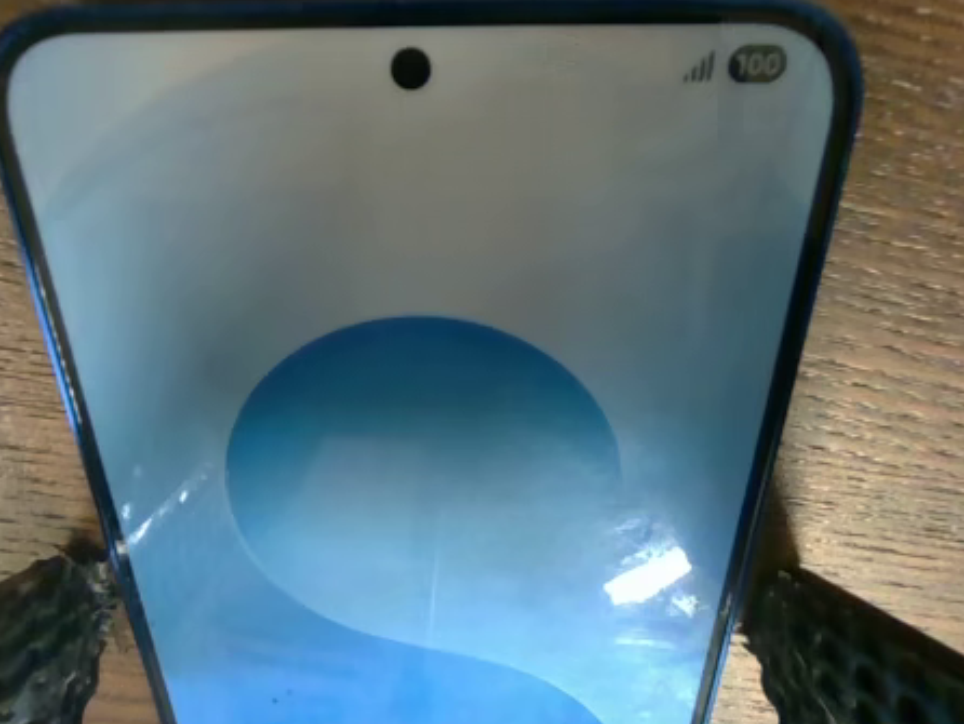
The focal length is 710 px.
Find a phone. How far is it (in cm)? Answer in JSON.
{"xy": [424, 230], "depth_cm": 6.9}
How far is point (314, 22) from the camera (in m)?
0.062
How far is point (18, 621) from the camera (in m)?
0.077
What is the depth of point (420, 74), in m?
0.063
